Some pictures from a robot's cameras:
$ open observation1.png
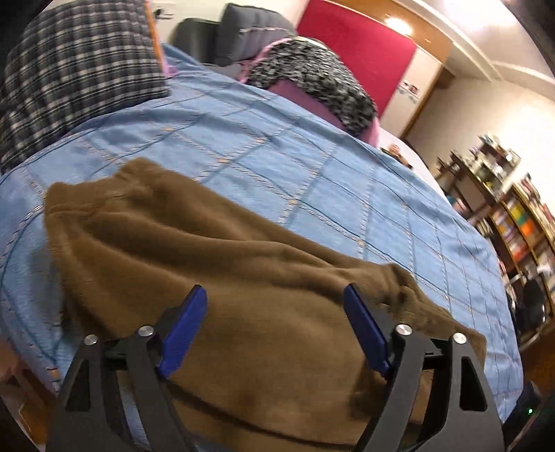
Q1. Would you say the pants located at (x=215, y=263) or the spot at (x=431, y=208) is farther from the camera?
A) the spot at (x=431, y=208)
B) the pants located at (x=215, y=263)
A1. A)

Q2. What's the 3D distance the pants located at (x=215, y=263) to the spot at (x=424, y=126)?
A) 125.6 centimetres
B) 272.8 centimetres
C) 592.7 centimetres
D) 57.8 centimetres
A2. C)

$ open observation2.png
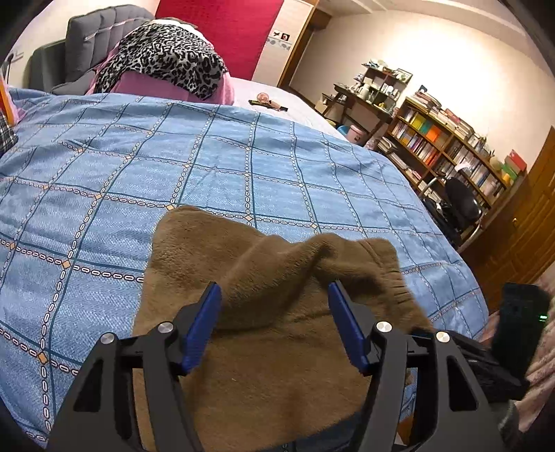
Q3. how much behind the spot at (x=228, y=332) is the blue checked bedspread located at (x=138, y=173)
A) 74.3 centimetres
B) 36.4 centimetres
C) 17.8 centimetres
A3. C)

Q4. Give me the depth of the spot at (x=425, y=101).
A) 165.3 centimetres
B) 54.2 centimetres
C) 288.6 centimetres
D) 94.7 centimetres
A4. A)

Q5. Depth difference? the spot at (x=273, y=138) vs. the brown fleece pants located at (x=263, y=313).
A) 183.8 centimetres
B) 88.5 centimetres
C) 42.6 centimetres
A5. C)

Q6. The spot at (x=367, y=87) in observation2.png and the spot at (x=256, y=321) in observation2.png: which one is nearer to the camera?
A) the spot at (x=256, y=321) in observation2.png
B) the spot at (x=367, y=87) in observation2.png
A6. A)

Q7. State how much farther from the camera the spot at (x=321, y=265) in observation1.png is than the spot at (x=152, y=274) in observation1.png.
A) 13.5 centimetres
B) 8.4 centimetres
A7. B)

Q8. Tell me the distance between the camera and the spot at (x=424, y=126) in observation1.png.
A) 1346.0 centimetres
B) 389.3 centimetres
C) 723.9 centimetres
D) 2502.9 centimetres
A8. B)

